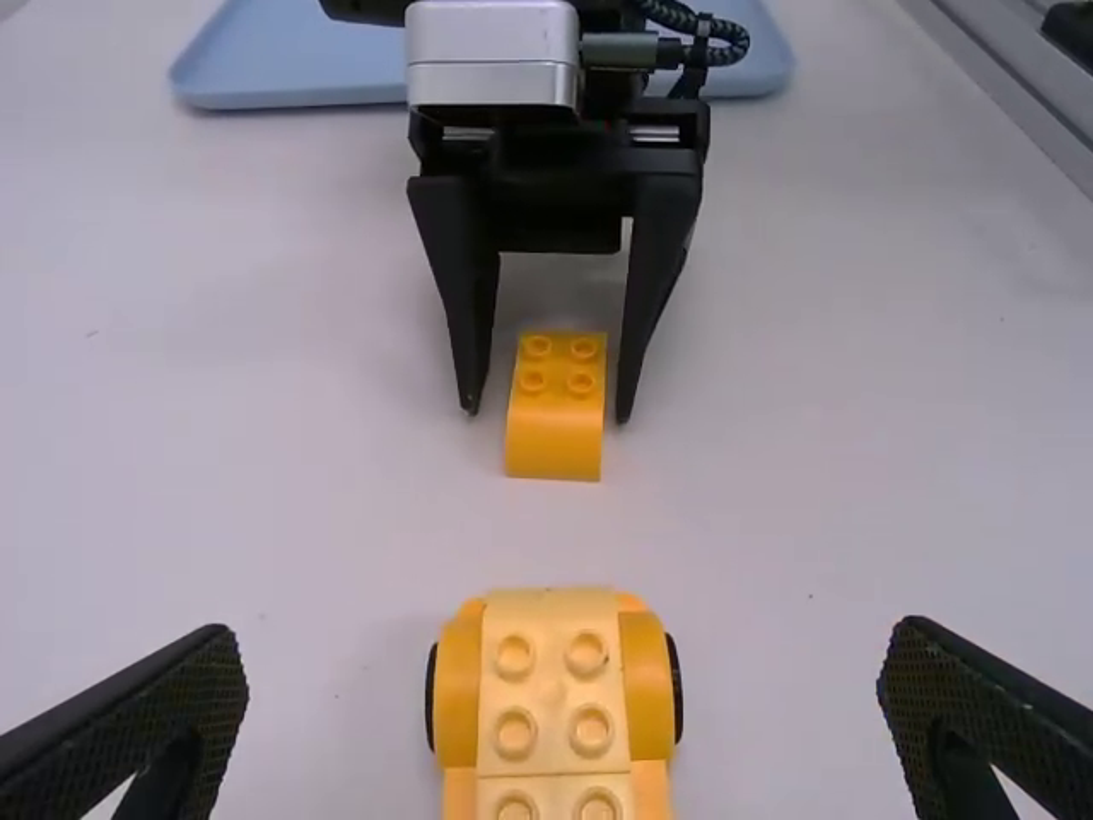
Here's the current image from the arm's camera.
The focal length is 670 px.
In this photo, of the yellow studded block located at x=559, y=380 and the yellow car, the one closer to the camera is the yellow car.
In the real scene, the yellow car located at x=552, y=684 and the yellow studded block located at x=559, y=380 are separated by 10.5 cm, point to point.
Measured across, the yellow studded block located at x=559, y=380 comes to 3.0 cm.
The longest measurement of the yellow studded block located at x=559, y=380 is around 5.1 cm.
